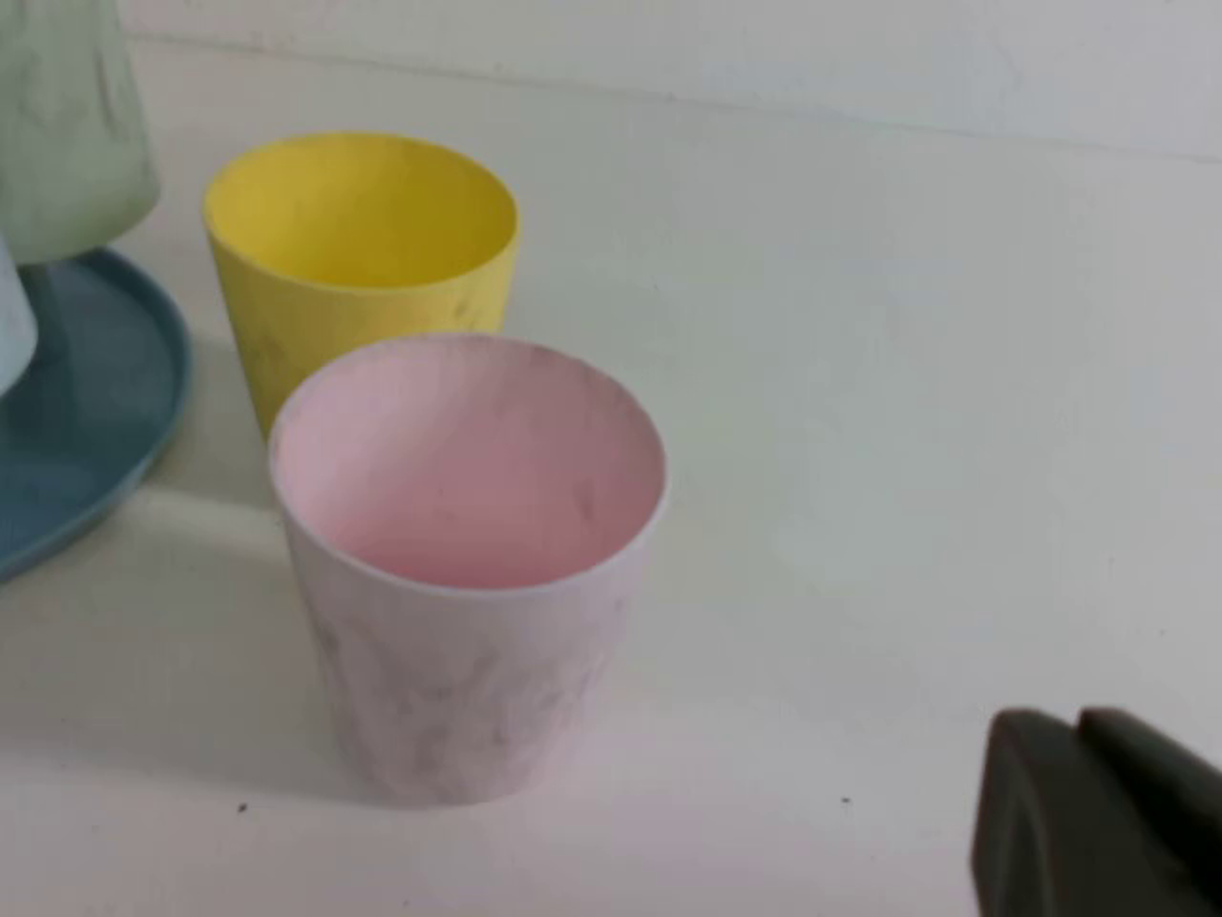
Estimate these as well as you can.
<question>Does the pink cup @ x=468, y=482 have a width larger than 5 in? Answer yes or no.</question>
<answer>No.</answer>
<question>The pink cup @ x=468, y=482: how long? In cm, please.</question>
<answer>~9.3 cm.</answer>
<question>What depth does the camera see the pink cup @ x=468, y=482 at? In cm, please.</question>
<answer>~25.9 cm.</answer>
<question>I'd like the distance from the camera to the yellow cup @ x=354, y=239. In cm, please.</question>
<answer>~31.4 cm.</answer>
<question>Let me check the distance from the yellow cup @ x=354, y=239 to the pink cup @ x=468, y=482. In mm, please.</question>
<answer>~94 mm.</answer>
